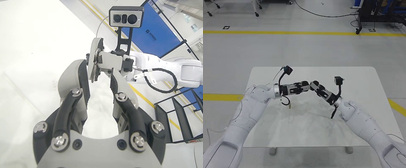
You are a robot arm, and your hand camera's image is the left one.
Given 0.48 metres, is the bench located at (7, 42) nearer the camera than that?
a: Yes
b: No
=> a: Yes
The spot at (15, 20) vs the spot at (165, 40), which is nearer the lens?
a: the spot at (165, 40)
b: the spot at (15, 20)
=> b: the spot at (15, 20)
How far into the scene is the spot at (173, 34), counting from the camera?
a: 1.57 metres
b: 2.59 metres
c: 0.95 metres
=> b: 2.59 metres
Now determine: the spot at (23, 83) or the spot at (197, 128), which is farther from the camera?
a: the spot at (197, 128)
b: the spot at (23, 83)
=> a: the spot at (197, 128)
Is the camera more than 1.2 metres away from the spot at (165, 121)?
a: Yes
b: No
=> a: Yes
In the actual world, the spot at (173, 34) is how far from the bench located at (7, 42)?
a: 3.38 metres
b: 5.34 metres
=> a: 3.38 metres
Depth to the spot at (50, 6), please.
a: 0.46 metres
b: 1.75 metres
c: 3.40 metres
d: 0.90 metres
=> a: 0.46 metres
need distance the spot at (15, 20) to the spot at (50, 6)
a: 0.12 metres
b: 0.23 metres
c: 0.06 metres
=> b: 0.23 metres
